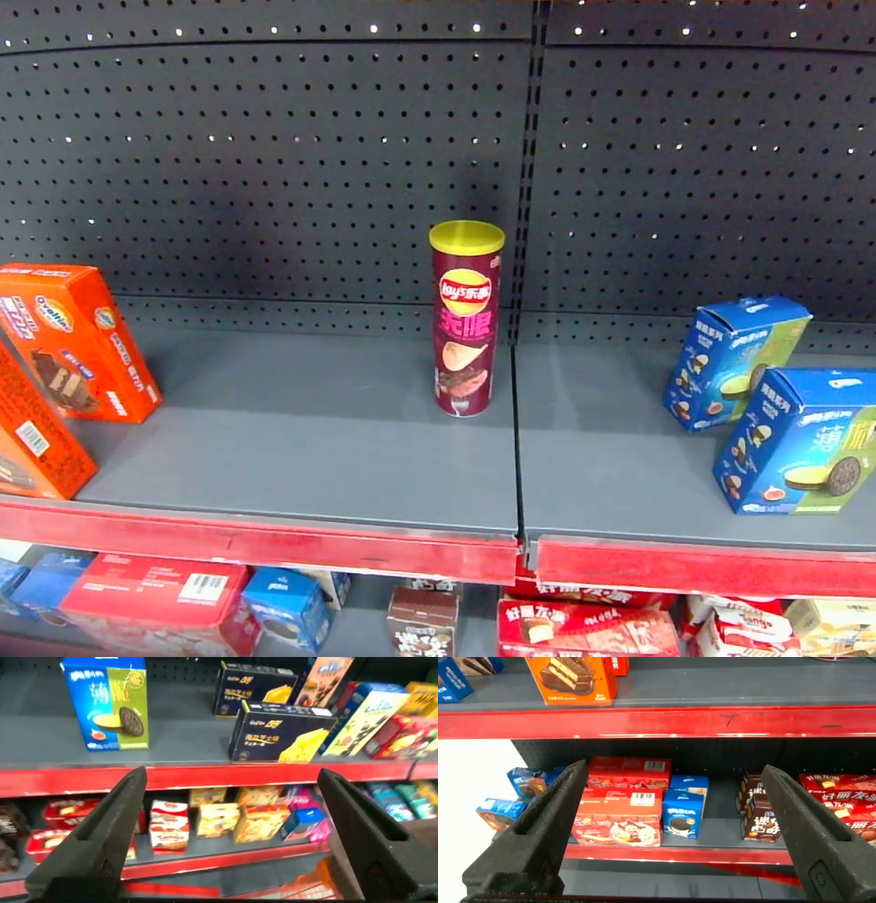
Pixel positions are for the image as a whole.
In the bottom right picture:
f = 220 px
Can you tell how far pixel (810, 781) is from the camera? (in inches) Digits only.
22.3

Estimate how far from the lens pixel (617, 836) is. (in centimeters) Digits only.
56.2

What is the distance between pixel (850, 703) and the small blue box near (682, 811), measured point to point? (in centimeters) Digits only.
35.7

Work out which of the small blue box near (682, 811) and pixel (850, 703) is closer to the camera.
pixel (850, 703)

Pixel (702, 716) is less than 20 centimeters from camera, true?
No.

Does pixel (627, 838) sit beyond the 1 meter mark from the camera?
No.

